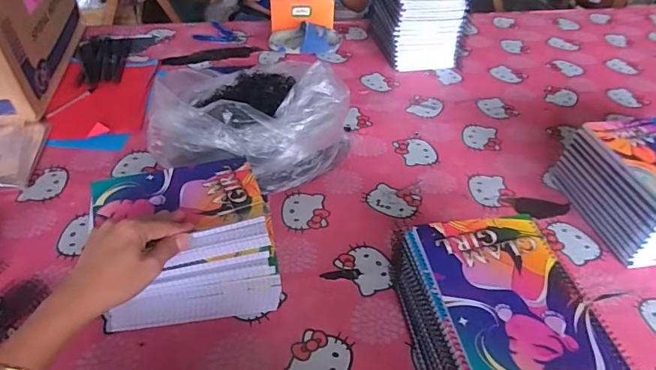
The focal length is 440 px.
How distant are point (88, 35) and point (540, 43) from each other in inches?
47.17

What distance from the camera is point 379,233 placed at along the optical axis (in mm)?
673

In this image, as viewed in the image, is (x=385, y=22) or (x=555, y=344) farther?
(x=385, y=22)

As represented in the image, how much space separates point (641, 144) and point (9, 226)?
0.963 meters

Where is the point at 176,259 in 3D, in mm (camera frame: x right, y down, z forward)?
(-167, 82, 490)

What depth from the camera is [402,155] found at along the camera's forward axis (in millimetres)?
822

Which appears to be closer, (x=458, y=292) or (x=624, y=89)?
(x=458, y=292)

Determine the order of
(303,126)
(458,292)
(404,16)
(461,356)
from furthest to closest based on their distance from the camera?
(404,16) → (303,126) → (458,292) → (461,356)

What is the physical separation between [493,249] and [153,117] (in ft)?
1.690

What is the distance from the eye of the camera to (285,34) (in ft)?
3.687

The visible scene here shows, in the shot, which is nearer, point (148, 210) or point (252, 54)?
point (148, 210)

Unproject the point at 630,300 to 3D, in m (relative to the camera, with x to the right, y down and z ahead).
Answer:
(0.410, 0.156, 0.600)

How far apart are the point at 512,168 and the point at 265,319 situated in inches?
20.54

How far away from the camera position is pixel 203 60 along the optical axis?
1071mm

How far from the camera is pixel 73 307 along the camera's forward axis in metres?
0.383

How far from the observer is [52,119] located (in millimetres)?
848

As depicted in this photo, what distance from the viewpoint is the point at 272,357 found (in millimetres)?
521

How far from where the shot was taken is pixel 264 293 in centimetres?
54.8

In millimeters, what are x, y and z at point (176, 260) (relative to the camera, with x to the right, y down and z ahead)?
(-168, 84, 491)

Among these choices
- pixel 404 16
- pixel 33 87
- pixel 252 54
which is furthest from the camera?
pixel 252 54

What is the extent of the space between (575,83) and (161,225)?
102.4 centimetres

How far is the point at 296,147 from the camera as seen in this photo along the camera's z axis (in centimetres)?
66.4

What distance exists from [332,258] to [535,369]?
30.3 cm
